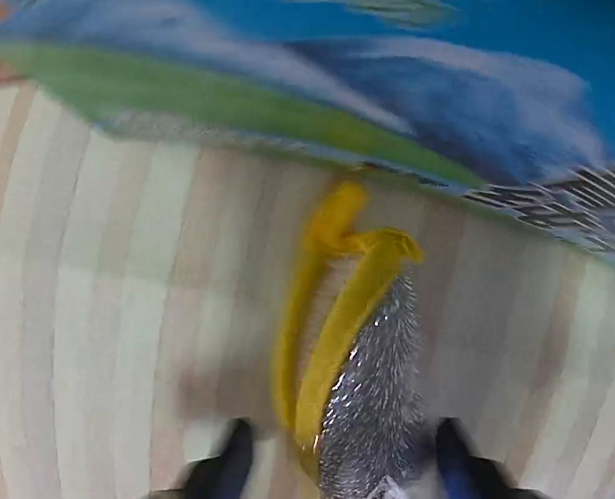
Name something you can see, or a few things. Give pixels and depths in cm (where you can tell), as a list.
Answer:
- blue picture box (402,27)
- silver-and-yellow pouch (364,399): 10.3 cm

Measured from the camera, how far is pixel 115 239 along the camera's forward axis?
0.427 feet

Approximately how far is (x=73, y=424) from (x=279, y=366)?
3.77 inches

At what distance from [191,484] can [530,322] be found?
0.462 ft

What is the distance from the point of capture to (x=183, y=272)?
13.1cm

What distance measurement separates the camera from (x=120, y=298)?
0.425 ft

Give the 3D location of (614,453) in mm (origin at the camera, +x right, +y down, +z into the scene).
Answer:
(177, 108, 142)

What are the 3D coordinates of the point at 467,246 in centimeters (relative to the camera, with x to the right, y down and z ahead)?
(6.1, -0.3, 13.8)

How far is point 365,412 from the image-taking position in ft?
0.34

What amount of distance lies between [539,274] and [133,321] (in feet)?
0.54

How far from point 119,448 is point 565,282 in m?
0.20

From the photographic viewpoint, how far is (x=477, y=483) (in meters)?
0.07

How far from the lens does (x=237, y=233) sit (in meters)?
0.13

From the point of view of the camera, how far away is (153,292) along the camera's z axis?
5.13 inches

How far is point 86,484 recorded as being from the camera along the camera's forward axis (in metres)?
0.12
